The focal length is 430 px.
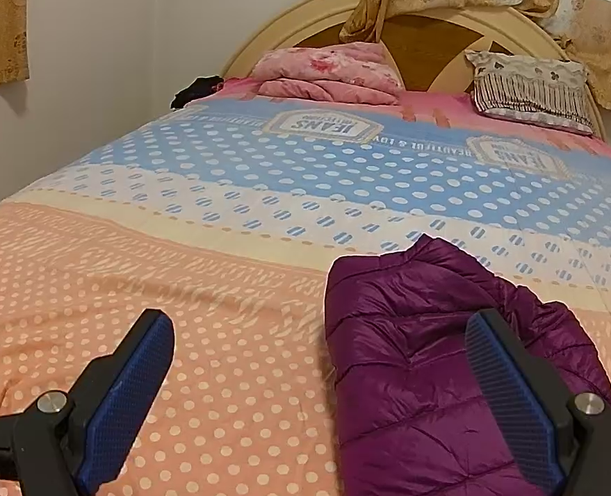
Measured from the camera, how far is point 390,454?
26.6 cm

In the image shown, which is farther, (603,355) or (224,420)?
(603,355)

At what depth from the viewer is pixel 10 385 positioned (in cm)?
33.7

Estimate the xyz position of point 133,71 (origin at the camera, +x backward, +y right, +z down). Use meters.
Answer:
(-2.007, -0.929, -0.912)

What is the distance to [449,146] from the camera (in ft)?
3.692

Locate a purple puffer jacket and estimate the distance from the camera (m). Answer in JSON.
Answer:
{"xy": [425, 386], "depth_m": 0.307}

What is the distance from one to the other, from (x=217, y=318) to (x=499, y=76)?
1.621m

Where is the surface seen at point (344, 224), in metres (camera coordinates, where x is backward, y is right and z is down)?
(-0.689, 0.063, -0.037)

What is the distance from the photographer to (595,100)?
1599 mm

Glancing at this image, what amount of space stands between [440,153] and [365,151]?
20.9cm

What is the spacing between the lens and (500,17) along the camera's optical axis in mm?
1556

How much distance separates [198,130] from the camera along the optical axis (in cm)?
110.4

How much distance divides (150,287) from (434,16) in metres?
1.742

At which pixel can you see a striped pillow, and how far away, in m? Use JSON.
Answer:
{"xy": [533, 91], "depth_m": 1.507}

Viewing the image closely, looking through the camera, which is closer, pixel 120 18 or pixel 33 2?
pixel 33 2

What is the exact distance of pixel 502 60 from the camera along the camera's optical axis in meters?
1.586

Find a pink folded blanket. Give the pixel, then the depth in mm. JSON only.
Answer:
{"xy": [328, 73], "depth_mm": 1472}

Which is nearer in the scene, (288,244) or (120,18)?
(288,244)

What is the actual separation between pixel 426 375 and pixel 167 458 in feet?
0.720

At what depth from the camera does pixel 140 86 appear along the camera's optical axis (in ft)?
6.929
